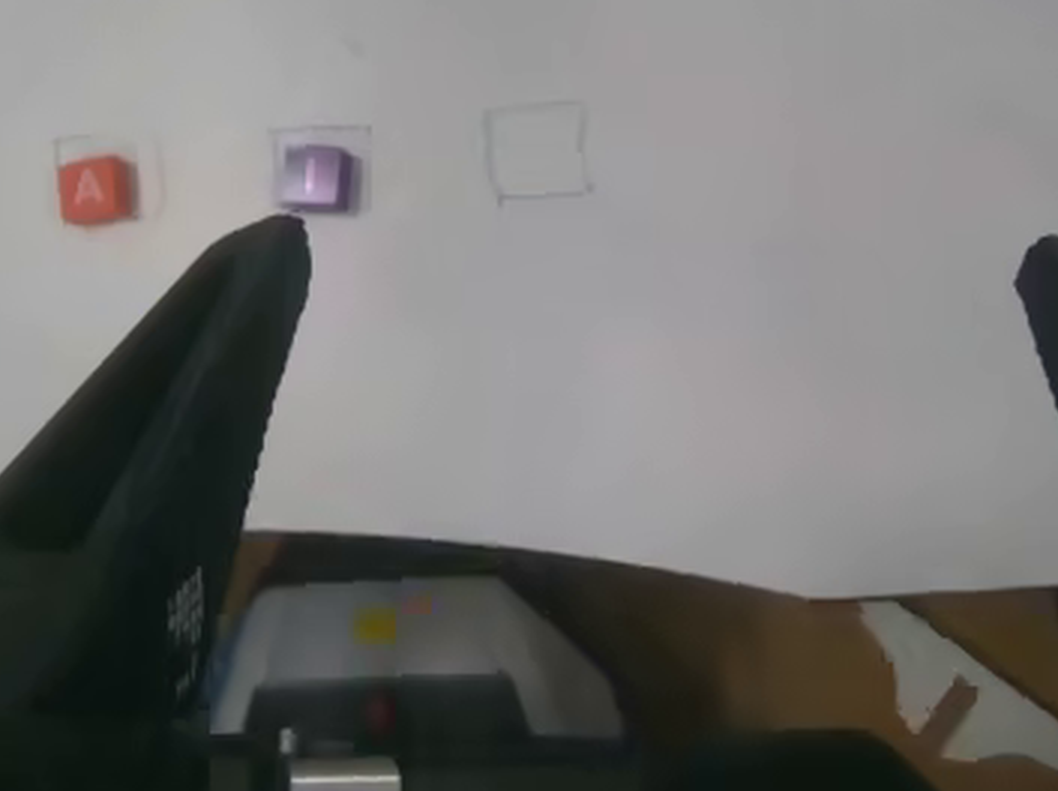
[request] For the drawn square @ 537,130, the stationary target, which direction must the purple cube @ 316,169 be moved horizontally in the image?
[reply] Right
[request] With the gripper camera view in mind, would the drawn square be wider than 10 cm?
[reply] No
